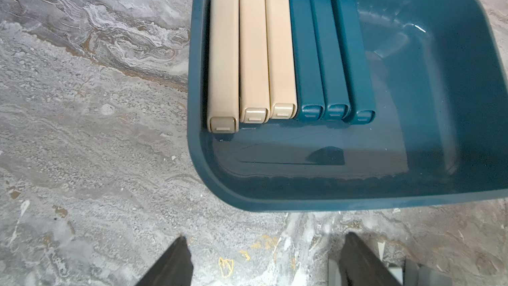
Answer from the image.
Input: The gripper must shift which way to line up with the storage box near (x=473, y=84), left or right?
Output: right
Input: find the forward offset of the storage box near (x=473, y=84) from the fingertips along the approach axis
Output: 20.2 centimetres
